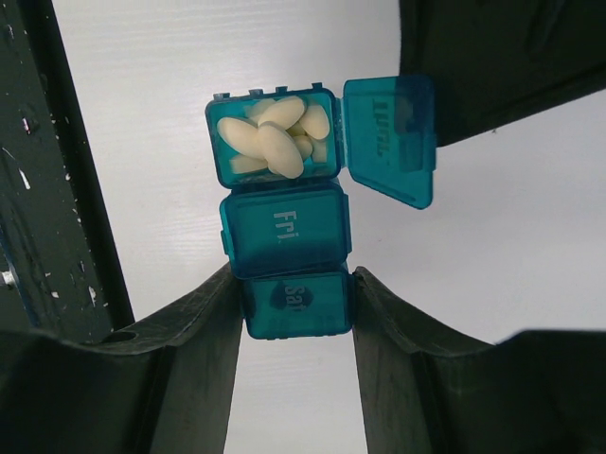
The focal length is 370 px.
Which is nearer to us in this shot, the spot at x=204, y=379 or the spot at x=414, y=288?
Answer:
The spot at x=204, y=379
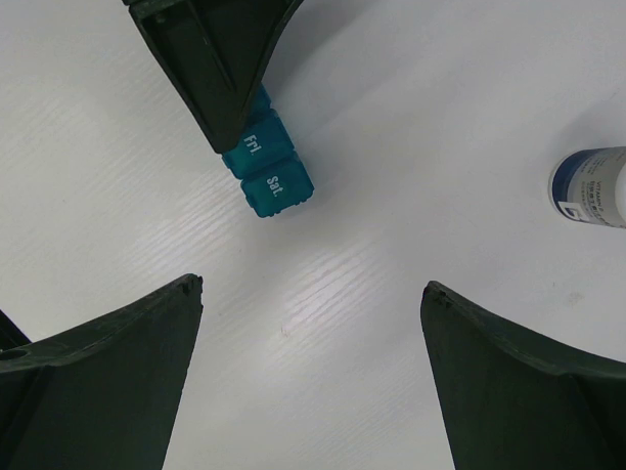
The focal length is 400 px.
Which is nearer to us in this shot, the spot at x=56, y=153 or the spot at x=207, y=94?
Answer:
The spot at x=207, y=94
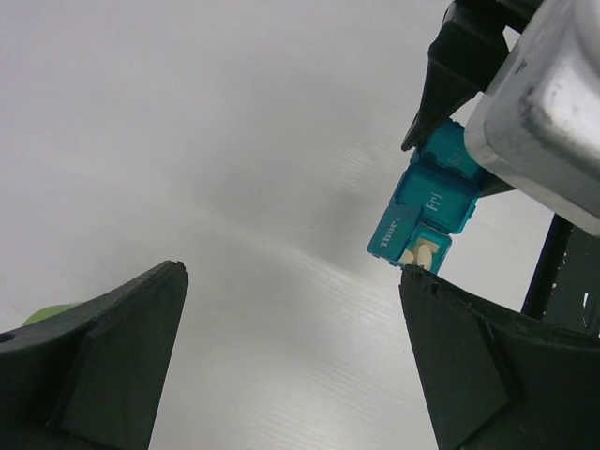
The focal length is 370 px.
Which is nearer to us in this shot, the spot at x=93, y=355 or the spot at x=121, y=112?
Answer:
The spot at x=93, y=355
